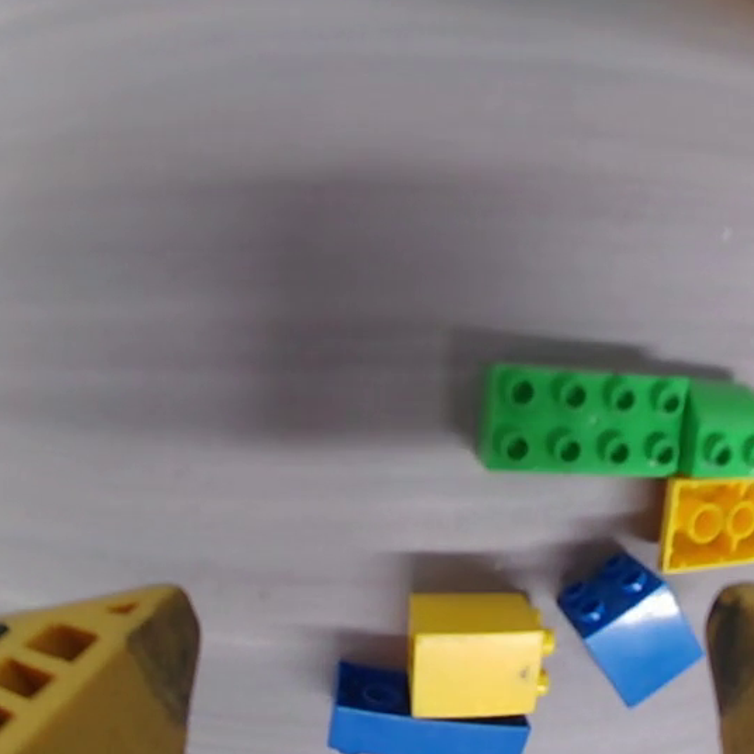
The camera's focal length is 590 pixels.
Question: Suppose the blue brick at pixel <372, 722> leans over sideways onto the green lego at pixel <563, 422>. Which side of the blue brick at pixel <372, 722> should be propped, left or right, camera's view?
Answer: Right.

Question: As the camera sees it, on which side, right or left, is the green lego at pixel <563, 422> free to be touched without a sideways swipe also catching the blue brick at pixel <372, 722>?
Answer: Right.

